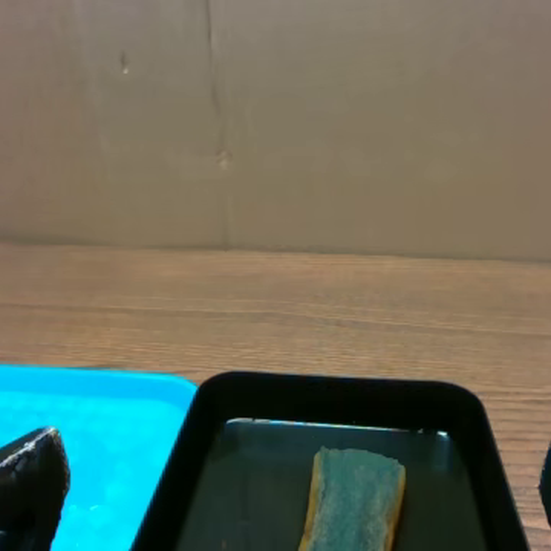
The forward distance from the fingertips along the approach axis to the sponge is 5.4 inches.
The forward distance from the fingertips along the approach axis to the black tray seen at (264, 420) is 8.3 inches.
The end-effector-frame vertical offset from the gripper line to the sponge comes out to 6.0 inches down.
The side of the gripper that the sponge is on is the right.
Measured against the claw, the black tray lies left.
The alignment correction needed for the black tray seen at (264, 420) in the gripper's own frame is 1.1 inches left and 6.9 inches down.
